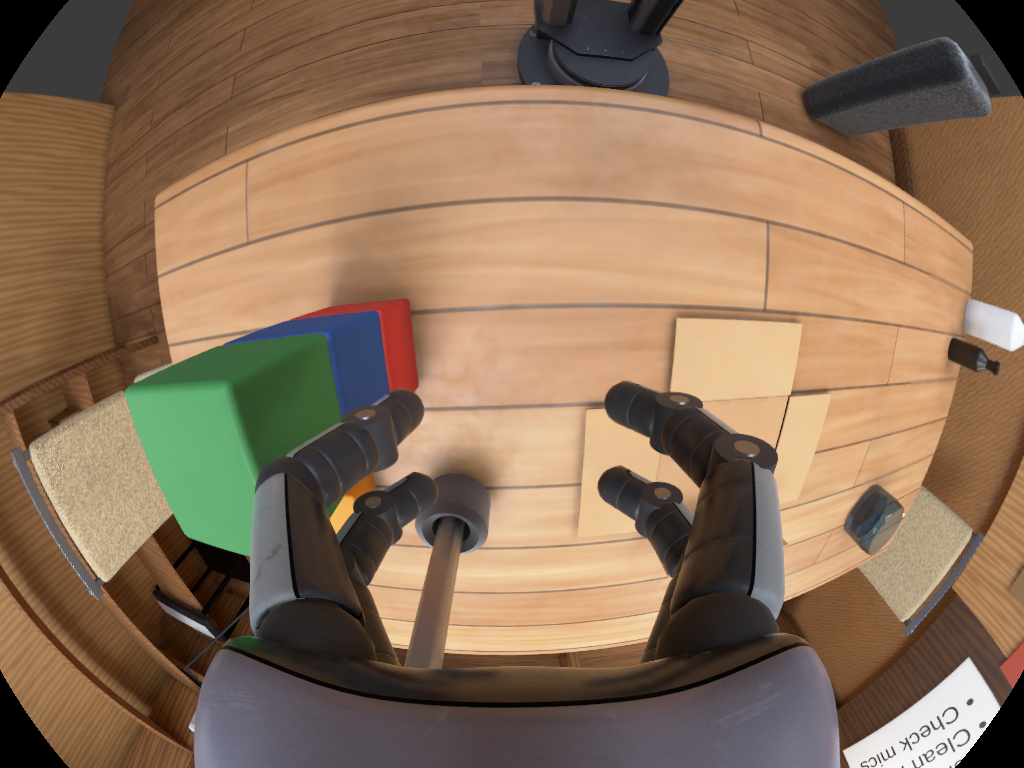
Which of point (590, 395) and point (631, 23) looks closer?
point (590, 395)

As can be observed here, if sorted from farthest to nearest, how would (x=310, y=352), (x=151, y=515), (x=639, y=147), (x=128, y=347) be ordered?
1. (x=128, y=347)
2. (x=151, y=515)
3. (x=639, y=147)
4. (x=310, y=352)

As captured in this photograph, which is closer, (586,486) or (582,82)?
(586,486)

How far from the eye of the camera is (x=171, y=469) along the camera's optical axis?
0.107 m

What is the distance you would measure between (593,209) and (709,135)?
15.9cm

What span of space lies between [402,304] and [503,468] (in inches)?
7.98

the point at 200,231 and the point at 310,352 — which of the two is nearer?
the point at 310,352

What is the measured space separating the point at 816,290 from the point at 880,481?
0.500 m

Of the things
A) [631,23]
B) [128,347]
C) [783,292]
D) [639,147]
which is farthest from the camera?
[128,347]

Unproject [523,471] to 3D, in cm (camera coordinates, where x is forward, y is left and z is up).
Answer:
(38.1, -1.3, -9.6)

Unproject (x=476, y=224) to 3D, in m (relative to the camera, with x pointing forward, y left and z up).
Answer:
(0.295, 0.032, 0.144)

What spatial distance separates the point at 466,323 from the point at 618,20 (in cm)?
107.8

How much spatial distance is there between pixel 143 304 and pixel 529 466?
1.961m

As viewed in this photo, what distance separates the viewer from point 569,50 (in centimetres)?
65.4

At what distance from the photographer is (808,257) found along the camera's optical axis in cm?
29.2

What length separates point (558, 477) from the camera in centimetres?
38.4

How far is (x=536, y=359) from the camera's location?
338 mm

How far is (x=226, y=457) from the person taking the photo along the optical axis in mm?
102

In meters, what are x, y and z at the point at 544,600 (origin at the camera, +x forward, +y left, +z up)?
(0.463, -0.049, -0.326)

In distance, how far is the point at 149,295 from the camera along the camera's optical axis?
0.993m

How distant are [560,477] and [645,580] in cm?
25.2

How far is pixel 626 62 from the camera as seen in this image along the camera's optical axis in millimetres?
661

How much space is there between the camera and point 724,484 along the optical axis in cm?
6.2
